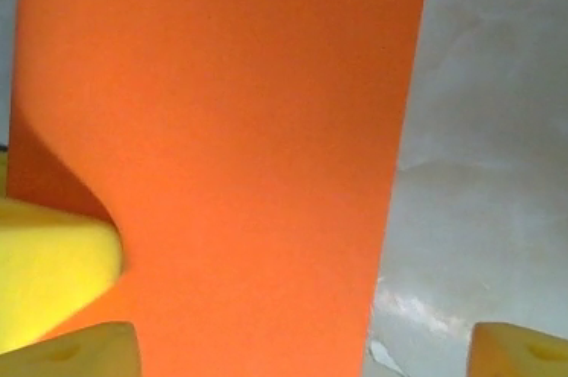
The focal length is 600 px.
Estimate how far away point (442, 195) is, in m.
0.128
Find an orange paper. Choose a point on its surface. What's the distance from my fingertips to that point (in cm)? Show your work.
Where the fingertips would meet: at (305, 352), depth ≈ 9.3 cm
Orange paper: at (218, 12), depth ≈ 13.6 cm
Ahead = object depth − fingertip depth = 13.6 − 9.3 = 4.3 cm
Right of the fingertips ≈ -1.9 cm
Down from the fingertips ≈ -6.1 cm
Straight-line distance = √(ahead² + right² + down²) = √(4.3² + (-1.9)² + (-6.1)²) = 7.7 cm
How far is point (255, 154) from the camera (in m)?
0.140
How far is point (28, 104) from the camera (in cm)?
14.9
